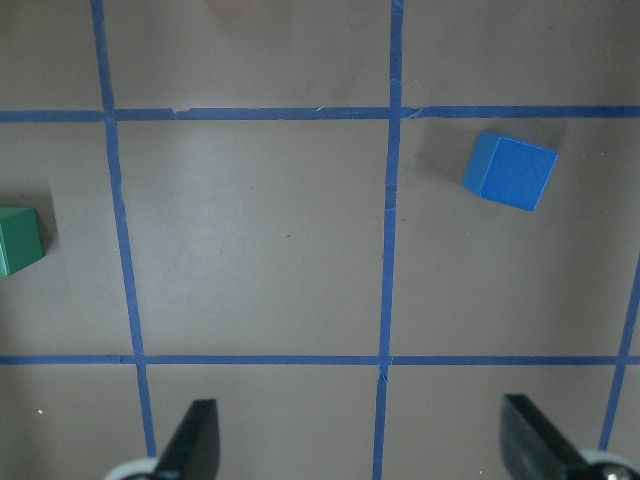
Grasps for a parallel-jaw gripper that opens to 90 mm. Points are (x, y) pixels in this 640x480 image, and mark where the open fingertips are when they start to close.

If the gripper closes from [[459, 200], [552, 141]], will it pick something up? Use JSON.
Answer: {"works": true}

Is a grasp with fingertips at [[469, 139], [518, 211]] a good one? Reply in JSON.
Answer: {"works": true}

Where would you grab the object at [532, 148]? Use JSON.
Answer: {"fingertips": [[498, 113], [513, 217]]}

